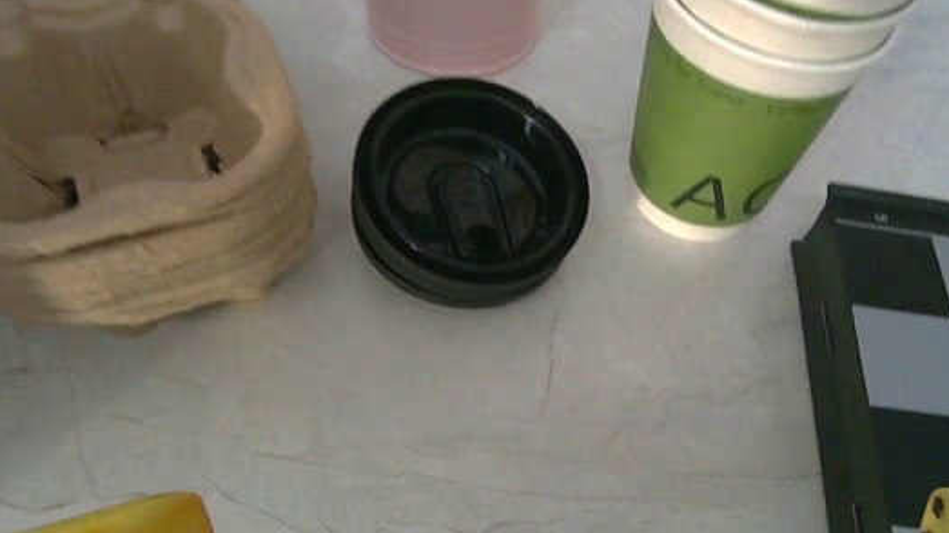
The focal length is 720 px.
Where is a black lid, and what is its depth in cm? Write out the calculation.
Location: (469, 184)
Edges: (352, 192), (588, 192)
Apparent size = 588 - 352 = 236 px
Actual size ≈ 9.0 cm
Distance from the camera = focal length · actual size / apparent size = 720 · 9.0 / 236 = 27.5 cm
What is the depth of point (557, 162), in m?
0.29
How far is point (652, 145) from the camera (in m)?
0.29
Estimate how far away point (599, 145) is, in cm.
35.0
